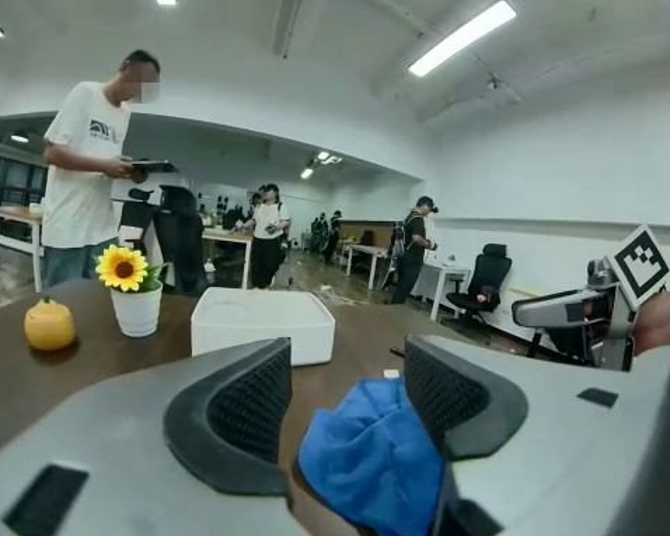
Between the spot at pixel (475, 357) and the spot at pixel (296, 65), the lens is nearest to the spot at pixel (475, 357).
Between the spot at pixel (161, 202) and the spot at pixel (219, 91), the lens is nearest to the spot at pixel (161, 202).
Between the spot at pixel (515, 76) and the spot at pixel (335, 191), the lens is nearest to the spot at pixel (515, 76).
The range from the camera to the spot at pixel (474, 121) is 2.26 m.
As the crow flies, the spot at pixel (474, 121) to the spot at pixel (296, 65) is 2.69 m.
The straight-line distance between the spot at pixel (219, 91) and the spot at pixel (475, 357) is 3.18 m.
